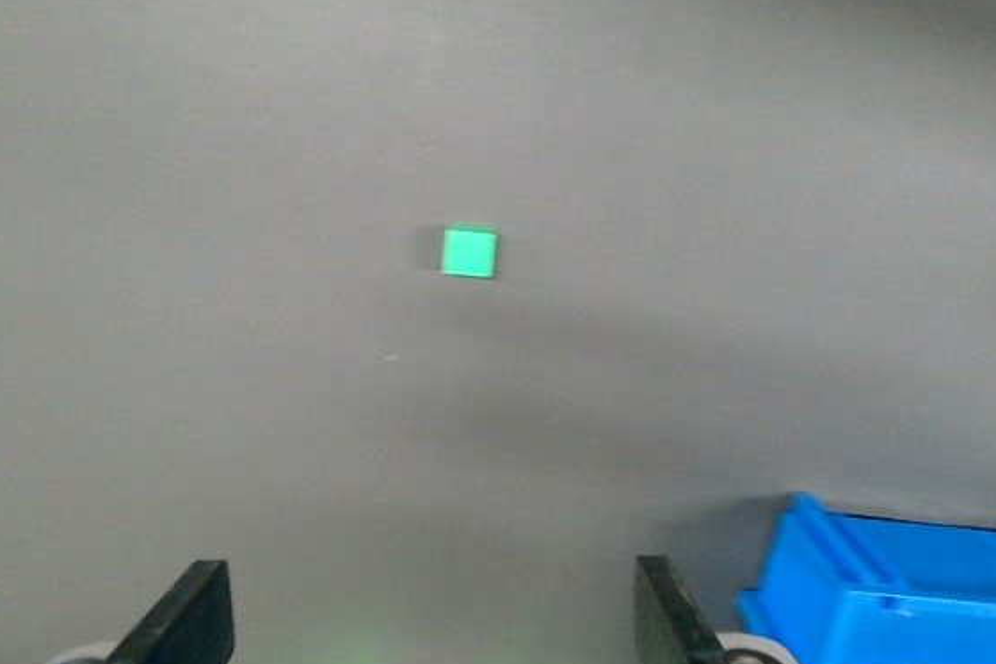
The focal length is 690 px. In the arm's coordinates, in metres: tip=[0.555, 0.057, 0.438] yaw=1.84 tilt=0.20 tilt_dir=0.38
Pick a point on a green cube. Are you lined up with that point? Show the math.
Green cube: at (470, 246)
Where the gripper would land: (452, 276)
Gap right in the picture: about 0.015 m
Gap up in the picture: about 0.023 m
Picture right, in the arm's axes = (cos(yaw), sin(yaw)) = (cos(1.84), sin(1.84)) = (-0.266, 0.964)
Picture up, in the arm's axes = (-sin(yaw), cos(yaw)) = (-0.964, -0.266)
Move = gap right * picture right + gap up * picture up = 0.015 * (-0.266, 0.964) + 0.023 * (-0.964, -0.266) = (-0.026, 0.008) m
Goal = tip + move = (0.555, 0.057) + (-0.026, 0.008) = (0.529, 0.065) m
Distance to move = sqrt((-0.026)^2 + 0.008^2) = 0.027 m
Lined up (within 0.02 m)? 0.027 >= 0.02, so no
